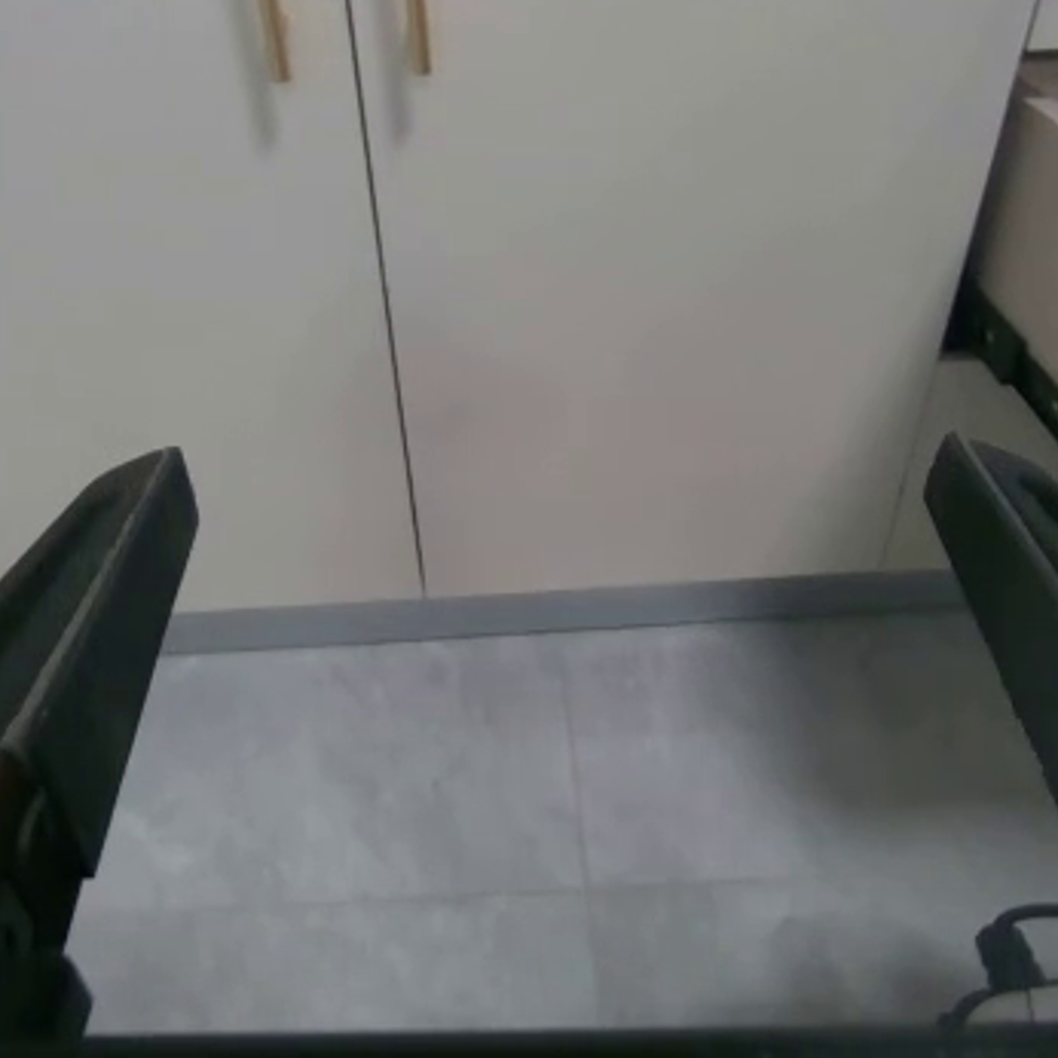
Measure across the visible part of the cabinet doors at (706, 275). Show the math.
Physical size ≈ 40.4 cm
Endpoints: (389, 275), (955, 275)
Size in pixels = 955 − 389 = 566 px
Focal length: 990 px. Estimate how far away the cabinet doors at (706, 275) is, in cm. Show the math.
Depth = focal length × physical size / size in pixels = 990 × 40.4 / 566 = 70.7 cm
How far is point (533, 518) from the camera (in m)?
0.84
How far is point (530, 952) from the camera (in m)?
0.76
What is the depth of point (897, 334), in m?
0.74
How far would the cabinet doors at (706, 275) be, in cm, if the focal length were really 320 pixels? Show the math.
Depth = focal length × physical size / size in pixels = 320 × 40.4 / 566 = 22.8 cm
